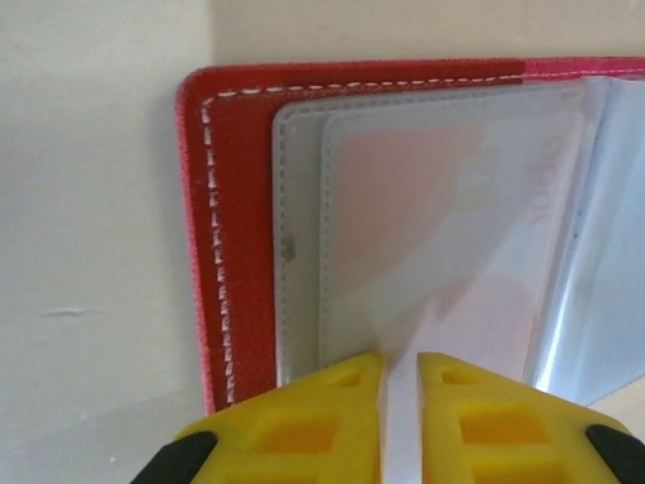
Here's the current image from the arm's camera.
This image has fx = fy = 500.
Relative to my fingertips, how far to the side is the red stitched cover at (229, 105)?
Left by 2.3 centimeters.

